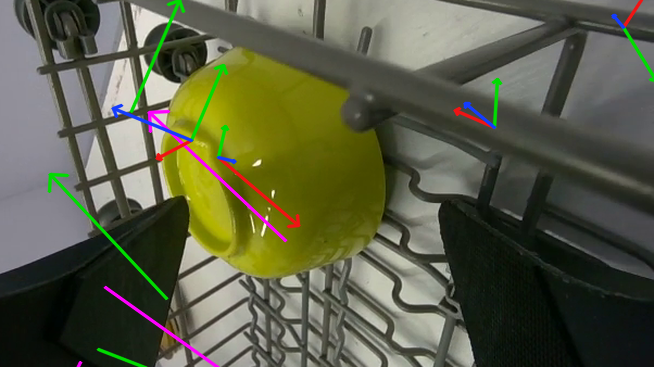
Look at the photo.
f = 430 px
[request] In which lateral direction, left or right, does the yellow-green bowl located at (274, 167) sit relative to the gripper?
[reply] Looks like left.
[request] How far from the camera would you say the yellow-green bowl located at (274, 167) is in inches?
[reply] About 5.6 in from the camera.
